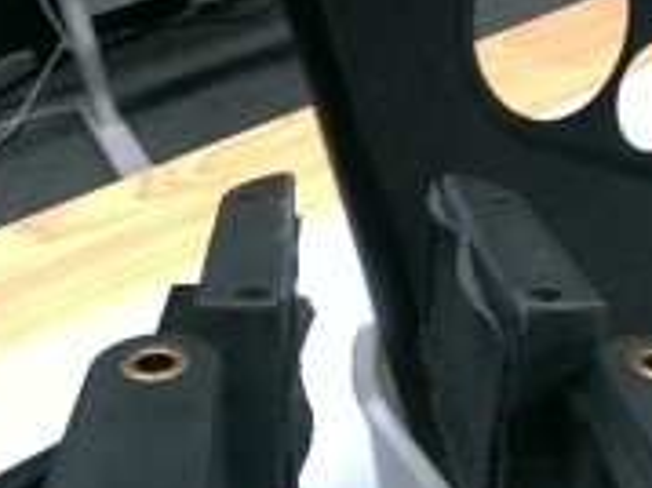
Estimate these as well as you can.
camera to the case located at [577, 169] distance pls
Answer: 4.8 inches
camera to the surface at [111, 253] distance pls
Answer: 12.6 inches
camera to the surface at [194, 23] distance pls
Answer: 81.7 inches
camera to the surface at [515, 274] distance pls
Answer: 3.2 inches
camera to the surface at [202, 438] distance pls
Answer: 2.5 inches
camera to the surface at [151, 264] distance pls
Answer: 12.2 inches
